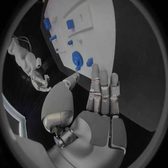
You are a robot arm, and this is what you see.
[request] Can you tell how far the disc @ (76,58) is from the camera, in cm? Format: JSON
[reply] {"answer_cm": 17.8}
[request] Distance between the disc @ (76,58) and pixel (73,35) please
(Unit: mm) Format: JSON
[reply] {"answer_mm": 73}
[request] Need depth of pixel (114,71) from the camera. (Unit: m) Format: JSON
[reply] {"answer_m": 0.133}
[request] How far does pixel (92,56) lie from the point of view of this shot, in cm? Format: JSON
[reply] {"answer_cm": 14.4}
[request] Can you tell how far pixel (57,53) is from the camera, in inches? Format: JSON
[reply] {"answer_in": 14.3}
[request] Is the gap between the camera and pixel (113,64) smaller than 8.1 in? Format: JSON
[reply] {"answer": true}
